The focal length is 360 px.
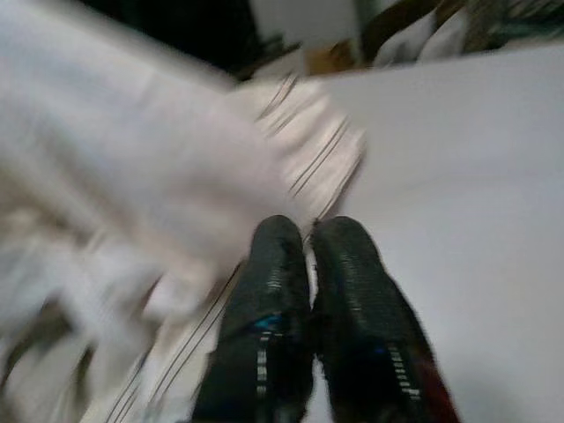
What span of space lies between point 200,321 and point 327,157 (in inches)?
8.64

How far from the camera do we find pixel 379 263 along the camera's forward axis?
2.99 inches

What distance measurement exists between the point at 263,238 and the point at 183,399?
0.421 feet

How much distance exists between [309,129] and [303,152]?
0.03 m

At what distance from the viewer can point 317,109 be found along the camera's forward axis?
38.6cm

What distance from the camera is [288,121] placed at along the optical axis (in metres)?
0.36

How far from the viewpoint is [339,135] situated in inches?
15.28

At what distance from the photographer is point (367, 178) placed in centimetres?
36.5

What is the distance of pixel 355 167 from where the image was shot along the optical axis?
38.9 centimetres

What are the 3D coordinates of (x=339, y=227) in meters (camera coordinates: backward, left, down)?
(-0.088, -0.015, 0.004)

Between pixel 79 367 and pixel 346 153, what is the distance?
29.9cm

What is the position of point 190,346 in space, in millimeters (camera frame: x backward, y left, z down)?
(-191, 48, 73)

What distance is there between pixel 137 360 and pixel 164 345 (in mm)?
23

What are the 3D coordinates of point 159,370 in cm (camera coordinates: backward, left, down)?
(-18.9, 6.5, 8.5)

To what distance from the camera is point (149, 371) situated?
19.1cm

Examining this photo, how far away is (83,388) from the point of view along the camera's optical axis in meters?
0.21

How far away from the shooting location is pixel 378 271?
2.82 inches
